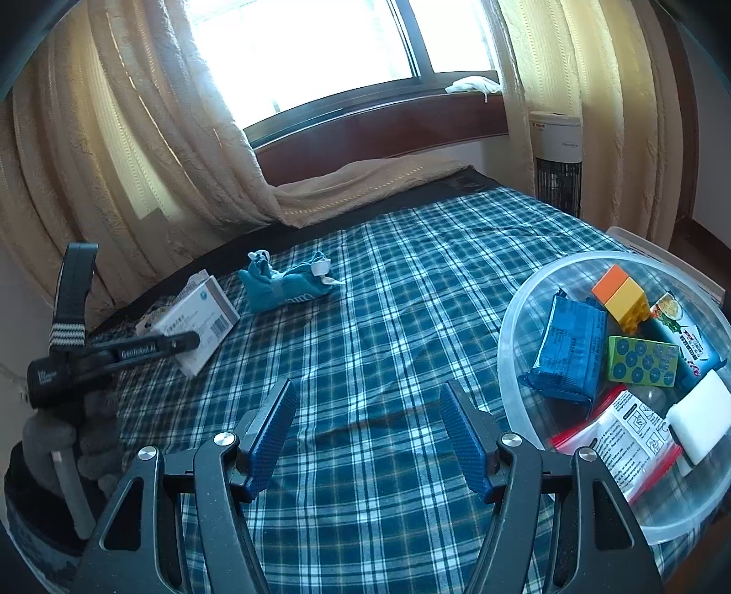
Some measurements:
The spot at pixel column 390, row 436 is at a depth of 164 mm.
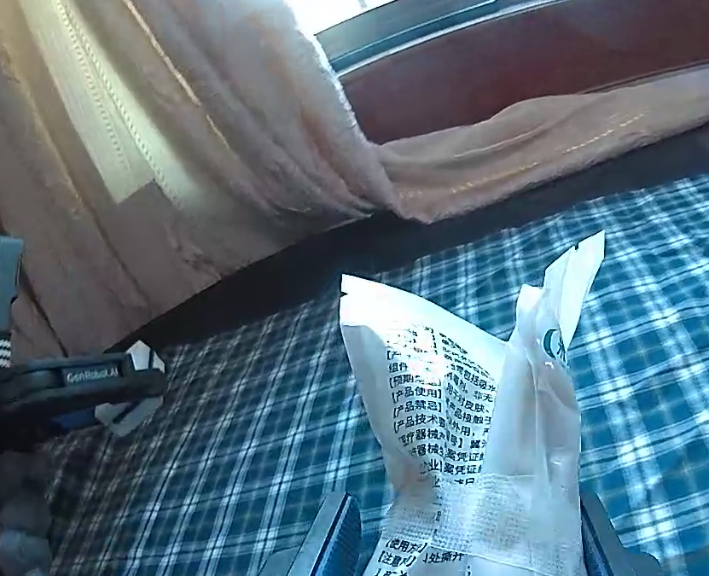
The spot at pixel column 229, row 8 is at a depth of 405 mm.
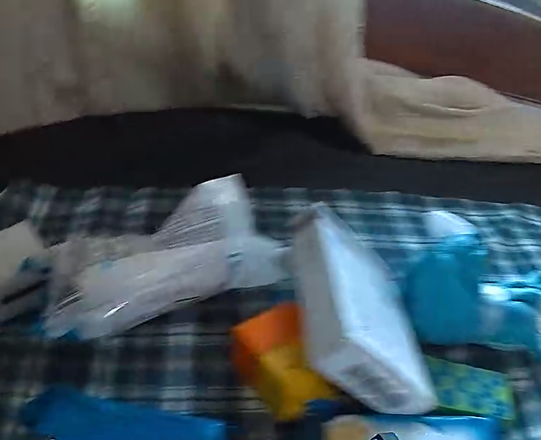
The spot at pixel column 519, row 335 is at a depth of 214 mm.
